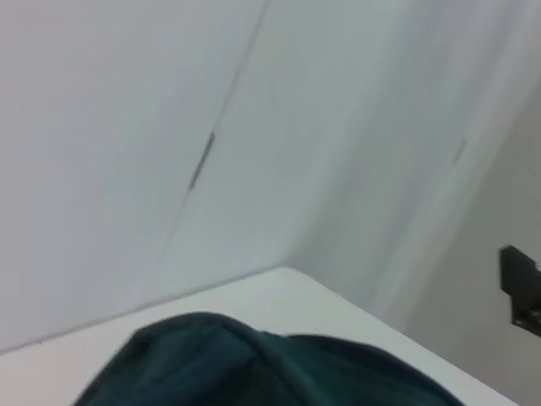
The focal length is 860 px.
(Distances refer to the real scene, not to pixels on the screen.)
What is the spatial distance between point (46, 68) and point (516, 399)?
1310mm

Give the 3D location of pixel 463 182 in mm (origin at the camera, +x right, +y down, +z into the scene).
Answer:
(308, -33, 1364)

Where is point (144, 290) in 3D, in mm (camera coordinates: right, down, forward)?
(-90, 63, 627)

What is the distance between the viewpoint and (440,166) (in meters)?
1.180

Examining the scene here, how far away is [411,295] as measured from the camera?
1.472 metres

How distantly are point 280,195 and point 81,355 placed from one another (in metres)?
0.255

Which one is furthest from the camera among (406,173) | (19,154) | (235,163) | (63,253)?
(406,173)

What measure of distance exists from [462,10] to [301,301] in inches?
13.84

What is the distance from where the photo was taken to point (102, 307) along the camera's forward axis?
589 millimetres

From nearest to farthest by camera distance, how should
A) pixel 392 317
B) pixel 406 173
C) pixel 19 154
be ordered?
pixel 19 154, pixel 406 173, pixel 392 317

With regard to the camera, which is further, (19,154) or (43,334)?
(43,334)

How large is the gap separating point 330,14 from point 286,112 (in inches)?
3.17

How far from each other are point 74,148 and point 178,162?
11.0 cm

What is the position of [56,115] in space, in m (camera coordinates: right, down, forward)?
(-0.106, -0.043, 0.444)

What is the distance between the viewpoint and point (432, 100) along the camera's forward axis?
0.978 metres

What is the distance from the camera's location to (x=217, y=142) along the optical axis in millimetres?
601

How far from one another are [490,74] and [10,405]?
0.843m

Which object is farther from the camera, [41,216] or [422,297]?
[422,297]

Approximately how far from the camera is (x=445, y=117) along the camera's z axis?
3.484 feet

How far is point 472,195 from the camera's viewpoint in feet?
4.837

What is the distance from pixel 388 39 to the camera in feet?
2.502

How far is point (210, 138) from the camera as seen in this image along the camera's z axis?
590 millimetres

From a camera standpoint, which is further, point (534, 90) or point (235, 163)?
point (534, 90)
